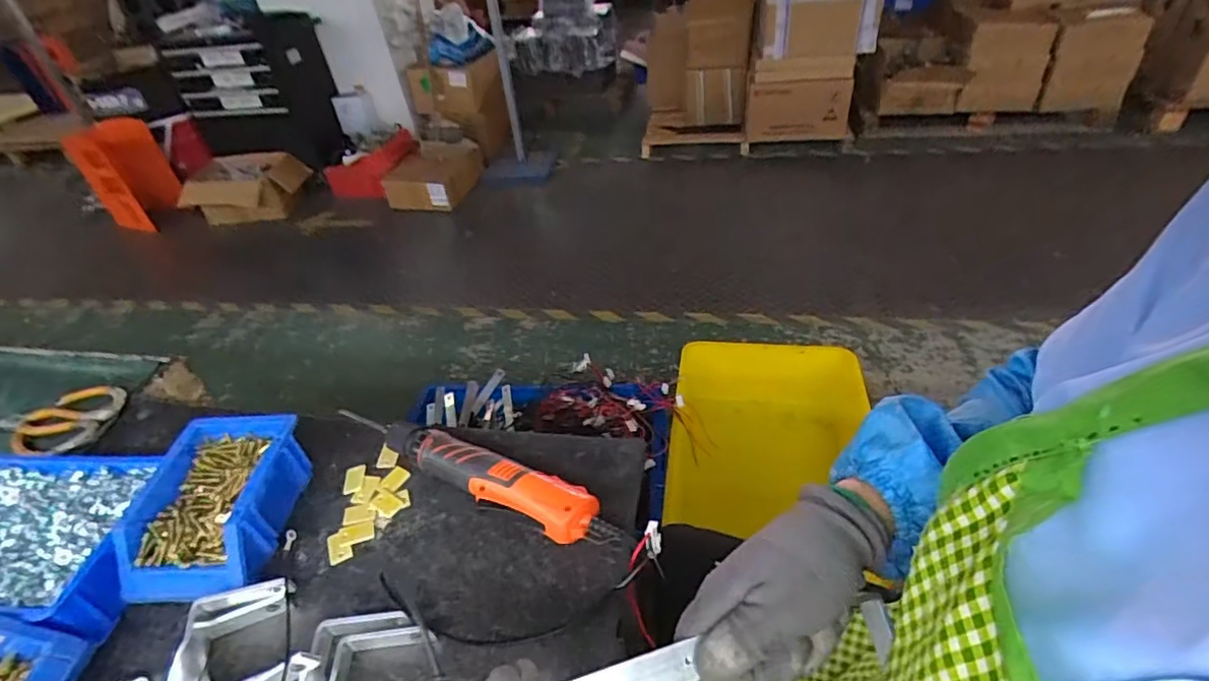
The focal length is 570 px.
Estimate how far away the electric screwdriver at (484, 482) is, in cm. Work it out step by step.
Opposite edges: (344, 409), (593, 541)
Physical size parallel to the image plane ≈ 26.3 cm
Size in pixels = √((593 - 344)² + (541 - 409)²) = 282 px
Depth = focal length × physical size / size in pixels = 570 × 26.3 / 282 = 53.2 cm
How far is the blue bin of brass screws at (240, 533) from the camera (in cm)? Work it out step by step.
Opposite edges: (295, 416), (126, 602)
Physical size parallel to the image plane ≈ 22.2 cm
Size in pixels = √((295 - 126)² + (602 - 416)²) = 251 px
Depth = focal length × physical size / size in pixels = 570 × 22.2 / 251 = 50.4 cm
